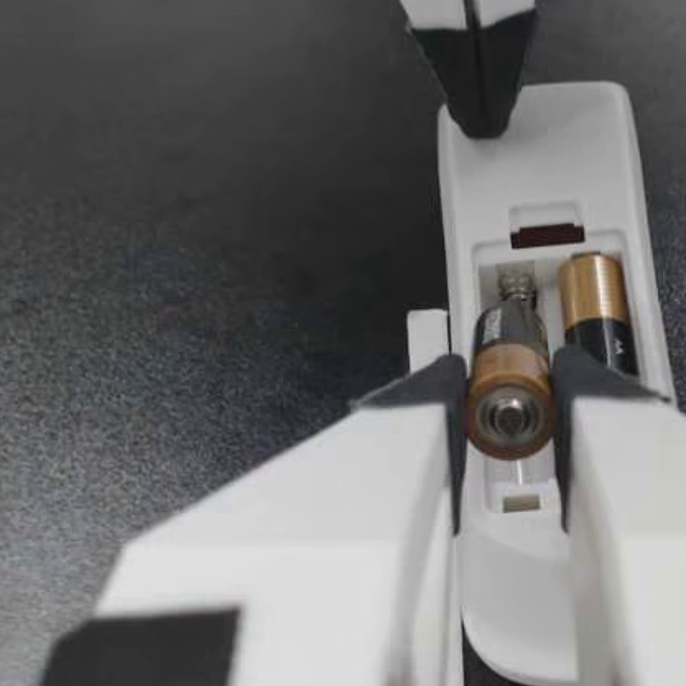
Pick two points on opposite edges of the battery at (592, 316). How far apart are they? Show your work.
True size ≈ 1.4 cm
Endpoints: (563, 321), (629, 312)
Size in pixels = √((629 - 563)² + (321 - 312)²) = 67 px
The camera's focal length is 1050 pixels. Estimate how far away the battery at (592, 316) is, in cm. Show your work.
Distance = focal length · true size / size in pixels = 1050 · 1.4 / 67 = 21.9 cm
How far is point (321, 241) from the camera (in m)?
0.260
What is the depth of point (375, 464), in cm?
8.5
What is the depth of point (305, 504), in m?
0.076
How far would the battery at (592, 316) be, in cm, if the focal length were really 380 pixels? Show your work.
Distance = focal length · true size / size in pixels = 380 · 1.4 / 67 = 7.9 cm
